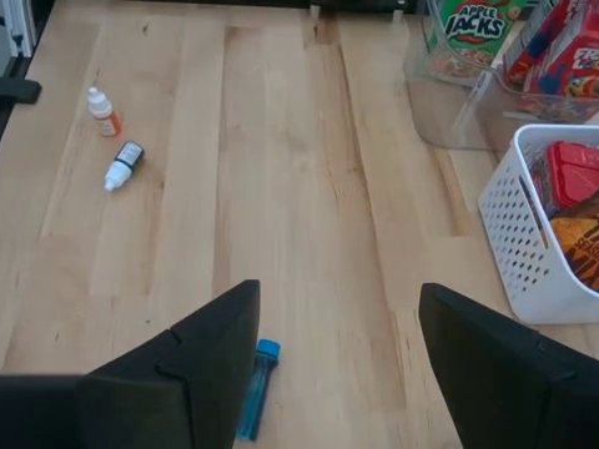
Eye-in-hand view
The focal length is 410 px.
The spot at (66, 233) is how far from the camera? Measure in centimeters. roughly 33.2 cm
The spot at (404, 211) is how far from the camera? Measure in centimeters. roughly 36.9 cm
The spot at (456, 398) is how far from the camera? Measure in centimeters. roughly 8.4 cm
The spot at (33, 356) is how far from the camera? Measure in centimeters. roughly 28.2 cm
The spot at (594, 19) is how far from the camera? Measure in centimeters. roughly 33.7 cm
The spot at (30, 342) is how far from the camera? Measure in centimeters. roughly 28.7 cm
